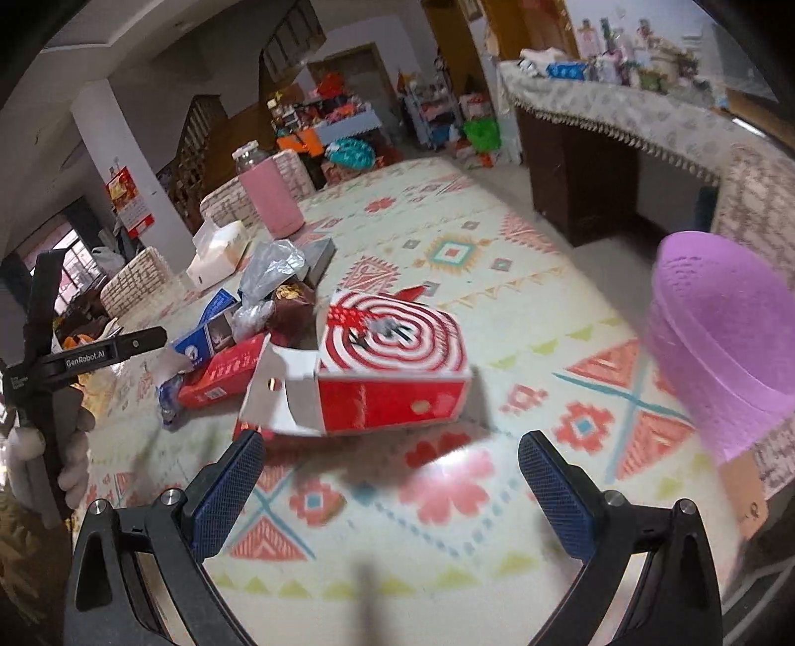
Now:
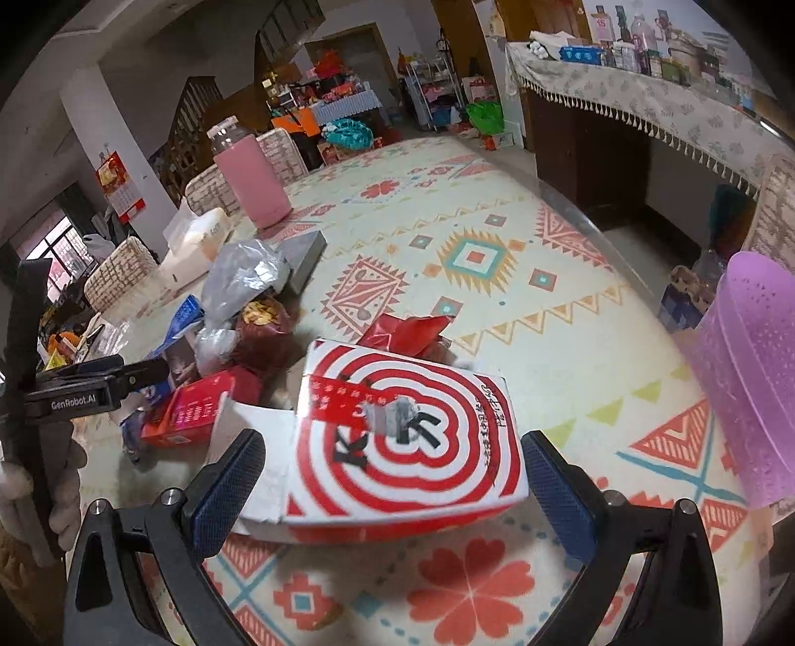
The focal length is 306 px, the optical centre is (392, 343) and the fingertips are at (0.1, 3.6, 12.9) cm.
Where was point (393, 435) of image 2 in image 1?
[382, 333]
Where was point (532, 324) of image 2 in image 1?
[490, 294]
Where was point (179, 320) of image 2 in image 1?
[212, 308]
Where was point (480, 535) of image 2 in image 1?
[450, 430]
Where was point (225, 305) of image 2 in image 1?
[261, 287]
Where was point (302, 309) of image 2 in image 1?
[318, 296]
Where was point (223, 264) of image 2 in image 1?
[259, 257]
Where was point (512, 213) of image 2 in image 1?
[483, 219]
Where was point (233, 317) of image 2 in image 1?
[267, 296]
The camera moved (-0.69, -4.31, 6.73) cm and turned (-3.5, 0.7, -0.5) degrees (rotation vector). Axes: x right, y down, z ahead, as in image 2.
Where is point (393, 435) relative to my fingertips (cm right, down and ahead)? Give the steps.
In image 1: (382, 333)
Lens distortion: small
Corrected for the turn = (382, 333) rotated by (3.5, -0.7, 0.5) degrees = (378, 314)
Disparity in y = 314 - 435 = -121 px
Pixels from centre = 314 - 343 = -29 px
Depth = (focal length * move down - pixels from centre * move ahead) / disparity = (306 * (-4.31) - (-29) * 6.73) / (-121) = (-1318.86 - (-195.17)) / (-121) = -1123.69 / (-121) = 9.3 cm
Right of the camera = (x - centre x) * depth / focal length = (393 - 392) * 9.3 / 306 = 0.0 cm
Down from the camera = (y - centre y) * depth / focal length = (435 - 343) * 9.3 / 306 = 2.8 cm
Offset = (right, down, depth) - fingertips = (0.0, 2.8, 9.3) - (0.1, 3.6, 12.9) = (-0.1, -0.8, -3.6) cm
If I closed now, would that point be between the fingertips? maybe
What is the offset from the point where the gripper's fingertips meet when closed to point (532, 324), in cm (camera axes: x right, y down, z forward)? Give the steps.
In image 1: (490, 294)
Lens distortion: small
Corrected for the turn = (490, 294) rotated by (3.5, -0.7, 0.5) degrees = (488, 276)
Disparity in y = 276 - 324 = -48 px
Pixels from centre = 276 - 343 = -67 px
Depth = (focal length * move down - pixels from centre * move ahead) / disparity = (306 * (-4.31) - (-67) * 6.73) / (-48) = (-1318.86 - (-450.91)) / (-48) = -867.95 / (-48) = 18.1 cm
Right of the camera ~ 9.0 cm
Down from the camera ~ -1.2 cm
Offset = (right, down, depth) - fingertips = (9.0, -1.2, 18.1) - (0.1, 3.6, 12.9) = (8.9, -4.8, 5.2) cm
If I closed now, would that point be between the fingertips? no
